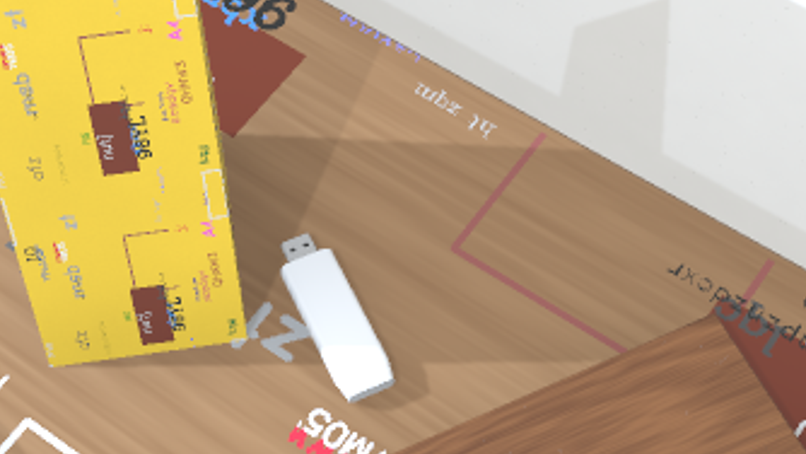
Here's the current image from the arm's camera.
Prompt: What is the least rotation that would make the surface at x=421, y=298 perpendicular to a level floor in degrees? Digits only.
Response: 90

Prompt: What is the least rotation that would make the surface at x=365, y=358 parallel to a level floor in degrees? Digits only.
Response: 1

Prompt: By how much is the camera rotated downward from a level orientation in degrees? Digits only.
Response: 59

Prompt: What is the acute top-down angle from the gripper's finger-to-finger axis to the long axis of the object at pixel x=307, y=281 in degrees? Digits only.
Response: 67

